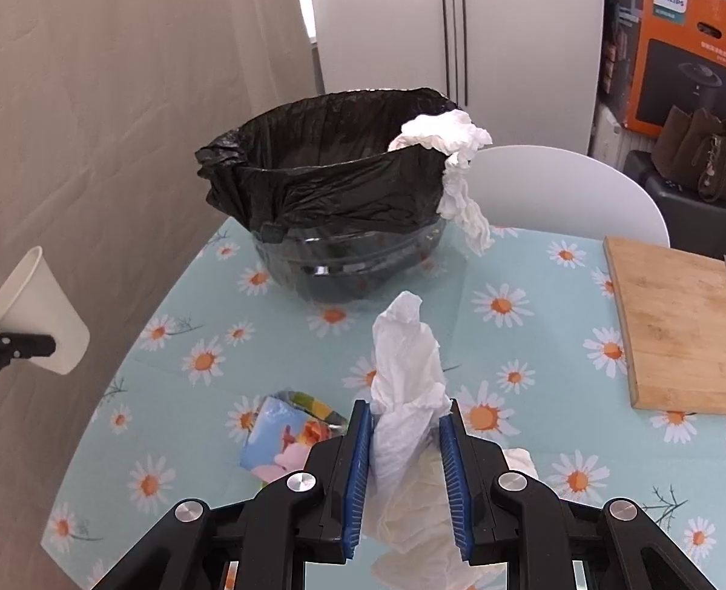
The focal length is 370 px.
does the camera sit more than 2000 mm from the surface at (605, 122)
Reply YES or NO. NO
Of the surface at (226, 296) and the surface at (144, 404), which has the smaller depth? surface at (144, 404)
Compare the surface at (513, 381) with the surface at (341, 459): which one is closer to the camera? surface at (341, 459)
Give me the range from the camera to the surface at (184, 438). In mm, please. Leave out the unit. 330
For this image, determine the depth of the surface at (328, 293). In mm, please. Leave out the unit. 376
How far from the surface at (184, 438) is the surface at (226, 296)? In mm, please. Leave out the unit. 197
